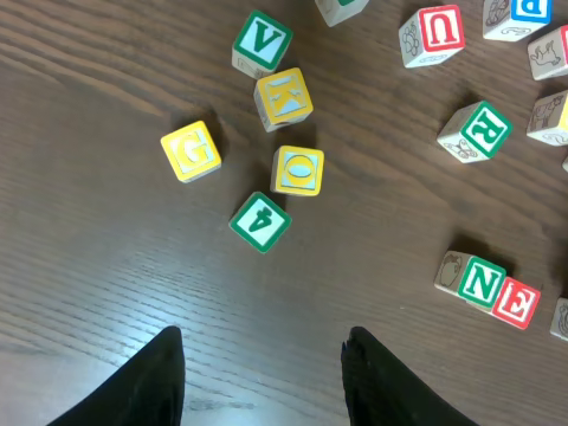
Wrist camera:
depth from camera for the red-faced cube near (514, 308)
A rough figure will do. 27 cm
depth from camera for the yellow block near (191, 149)
A rough figure will do. 24 cm
Does the direction the gripper faces take it within 1.8 cm of the yellow block near (191, 149)? True or false? False
